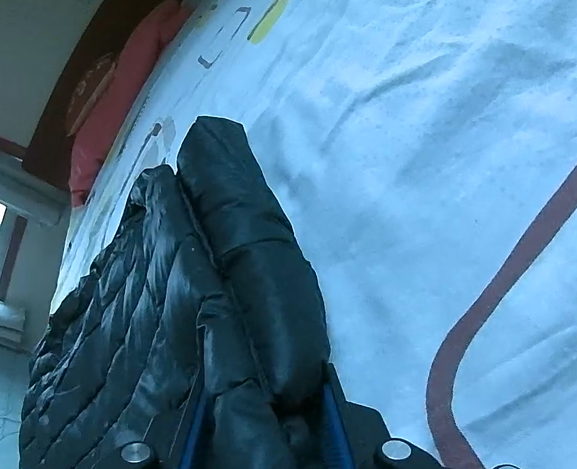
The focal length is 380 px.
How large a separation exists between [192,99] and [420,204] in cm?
40.9

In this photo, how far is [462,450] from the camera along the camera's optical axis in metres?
0.079

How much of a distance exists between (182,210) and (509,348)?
0.153 m

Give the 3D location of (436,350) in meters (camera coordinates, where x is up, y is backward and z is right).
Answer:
(-0.031, -0.097, 0.042)

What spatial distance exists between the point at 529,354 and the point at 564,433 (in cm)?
2.2

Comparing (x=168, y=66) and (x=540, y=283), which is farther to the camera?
(x=168, y=66)

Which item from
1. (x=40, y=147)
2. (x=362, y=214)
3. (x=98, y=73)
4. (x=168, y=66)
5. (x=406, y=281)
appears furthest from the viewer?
(x=40, y=147)

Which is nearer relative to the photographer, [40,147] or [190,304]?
[190,304]

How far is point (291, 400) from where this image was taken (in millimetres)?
97

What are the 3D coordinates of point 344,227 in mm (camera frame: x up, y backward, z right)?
(3, -147, 22)

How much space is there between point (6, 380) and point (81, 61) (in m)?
1.981

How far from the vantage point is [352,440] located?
0.248ft

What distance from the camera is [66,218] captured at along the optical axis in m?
1.842

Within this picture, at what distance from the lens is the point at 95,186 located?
1212 millimetres

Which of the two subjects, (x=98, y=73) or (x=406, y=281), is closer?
(x=406, y=281)

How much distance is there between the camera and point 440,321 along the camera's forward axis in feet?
0.330

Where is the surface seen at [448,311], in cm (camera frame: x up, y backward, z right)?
(-2.1, -9.9, 4.5)

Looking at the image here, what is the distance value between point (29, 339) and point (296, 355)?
2.783 m

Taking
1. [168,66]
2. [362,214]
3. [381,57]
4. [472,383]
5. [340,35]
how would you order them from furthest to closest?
1. [168,66]
2. [340,35]
3. [381,57]
4. [362,214]
5. [472,383]

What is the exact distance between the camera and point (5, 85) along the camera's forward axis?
55.29 inches

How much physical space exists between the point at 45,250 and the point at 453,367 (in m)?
2.304

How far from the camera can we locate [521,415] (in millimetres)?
72

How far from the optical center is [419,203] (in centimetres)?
12.3
